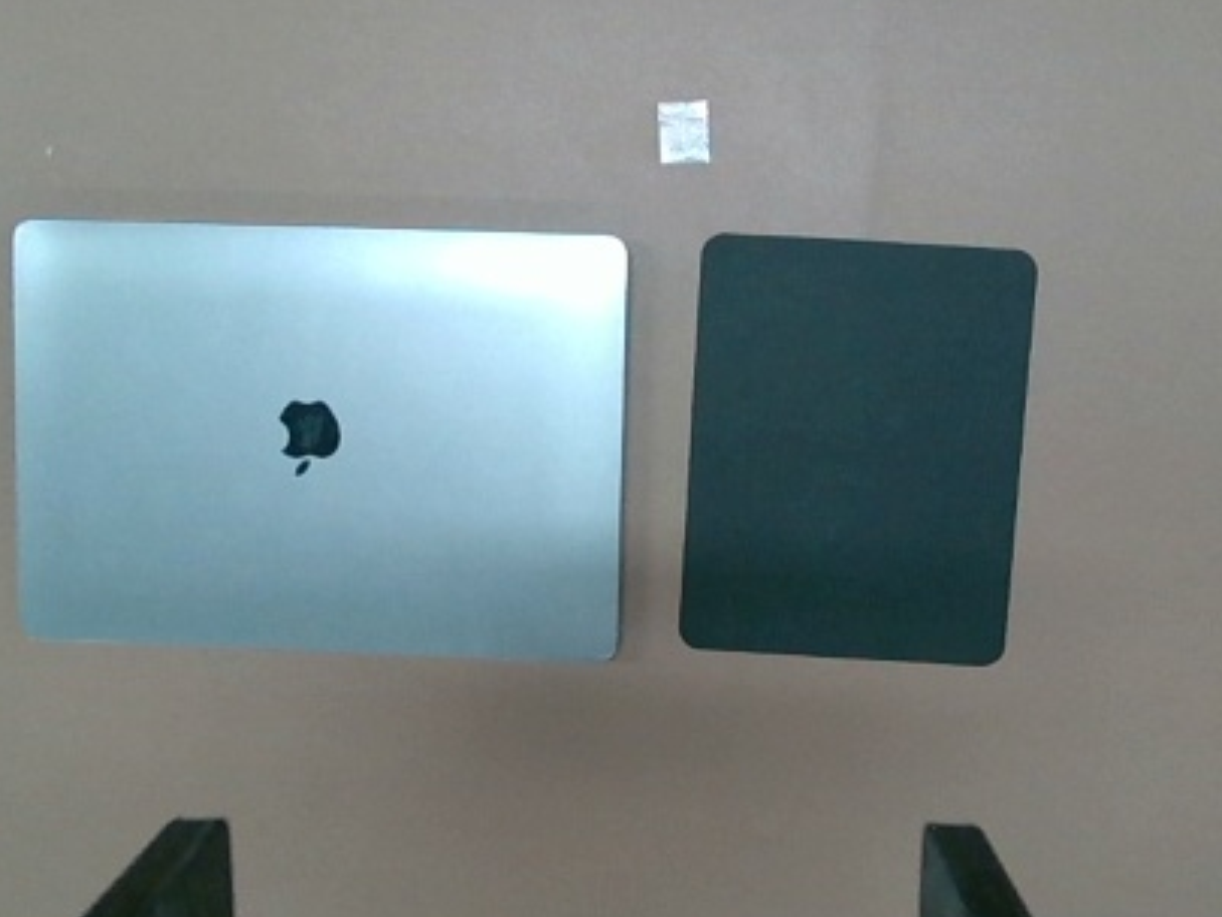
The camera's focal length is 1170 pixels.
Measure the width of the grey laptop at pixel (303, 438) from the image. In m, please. It measures about 0.209 m.
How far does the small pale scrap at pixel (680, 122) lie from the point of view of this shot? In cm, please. It's 56.8 cm away.
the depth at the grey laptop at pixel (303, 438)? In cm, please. About 57.9 cm from the camera.
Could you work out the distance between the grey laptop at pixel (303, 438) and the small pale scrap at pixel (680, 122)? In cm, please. Looks like 24.2 cm.
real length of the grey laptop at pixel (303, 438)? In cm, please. close to 30.4 cm
